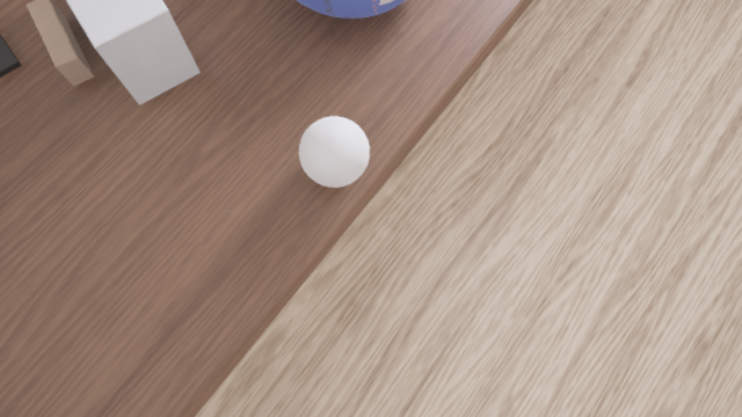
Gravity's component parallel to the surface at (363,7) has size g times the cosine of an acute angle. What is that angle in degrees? Roughly 9°
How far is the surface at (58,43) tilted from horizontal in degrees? Roughly 0°
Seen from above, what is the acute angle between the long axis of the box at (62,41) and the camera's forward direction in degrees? Roughly 33°
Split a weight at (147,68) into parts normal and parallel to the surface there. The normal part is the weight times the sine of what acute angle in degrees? Roughly 0°
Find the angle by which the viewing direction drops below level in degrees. Roughly 71°
